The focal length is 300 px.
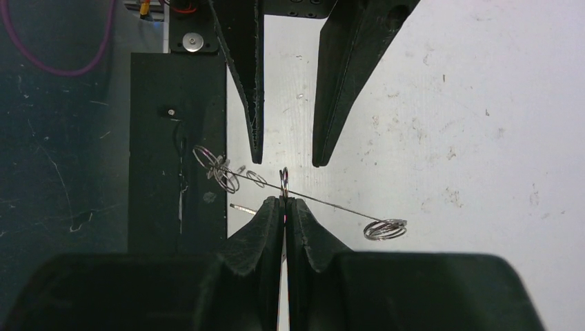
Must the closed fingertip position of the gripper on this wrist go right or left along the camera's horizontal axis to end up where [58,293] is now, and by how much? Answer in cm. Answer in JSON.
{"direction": "left", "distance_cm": 2.1}

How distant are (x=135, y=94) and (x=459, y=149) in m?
0.499

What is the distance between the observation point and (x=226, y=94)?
0.439 m

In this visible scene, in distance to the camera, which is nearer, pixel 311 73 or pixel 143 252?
pixel 143 252

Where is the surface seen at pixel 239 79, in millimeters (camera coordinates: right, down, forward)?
(-20, -34, 120)

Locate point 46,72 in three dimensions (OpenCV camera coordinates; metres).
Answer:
(-0.339, -0.129, 0.411)

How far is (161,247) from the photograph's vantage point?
1.342 feet

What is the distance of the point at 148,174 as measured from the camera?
41.4cm

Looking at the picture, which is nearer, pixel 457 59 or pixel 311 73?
pixel 311 73

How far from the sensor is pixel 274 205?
125 millimetres

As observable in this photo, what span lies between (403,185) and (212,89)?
0.322 m

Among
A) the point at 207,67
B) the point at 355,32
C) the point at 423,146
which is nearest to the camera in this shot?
the point at 355,32

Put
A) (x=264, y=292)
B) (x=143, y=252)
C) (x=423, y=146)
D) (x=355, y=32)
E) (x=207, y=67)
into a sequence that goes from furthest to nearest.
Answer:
(x=423, y=146) → (x=207, y=67) → (x=143, y=252) → (x=355, y=32) → (x=264, y=292)

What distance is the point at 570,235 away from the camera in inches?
19.26

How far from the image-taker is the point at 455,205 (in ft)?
1.536

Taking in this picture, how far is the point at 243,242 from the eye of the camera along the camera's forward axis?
0.086m

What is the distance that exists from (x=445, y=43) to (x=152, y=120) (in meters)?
0.475

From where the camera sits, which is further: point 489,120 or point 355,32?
point 489,120

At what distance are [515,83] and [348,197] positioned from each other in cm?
35.1

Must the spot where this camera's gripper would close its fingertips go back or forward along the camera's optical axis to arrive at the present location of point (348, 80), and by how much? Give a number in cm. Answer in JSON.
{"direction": "back", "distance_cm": 2.7}

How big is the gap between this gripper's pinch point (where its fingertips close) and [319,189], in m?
0.299

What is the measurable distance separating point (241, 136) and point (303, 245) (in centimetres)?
36.6

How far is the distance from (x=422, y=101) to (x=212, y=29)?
340 millimetres

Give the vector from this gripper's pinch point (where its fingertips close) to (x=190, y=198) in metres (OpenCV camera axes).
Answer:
(-0.137, 0.029, 0.270)

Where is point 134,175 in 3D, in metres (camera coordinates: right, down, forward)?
(-0.216, 0.015, 0.412)

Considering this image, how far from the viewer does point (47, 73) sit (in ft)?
1.348

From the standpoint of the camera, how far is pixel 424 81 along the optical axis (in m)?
0.478
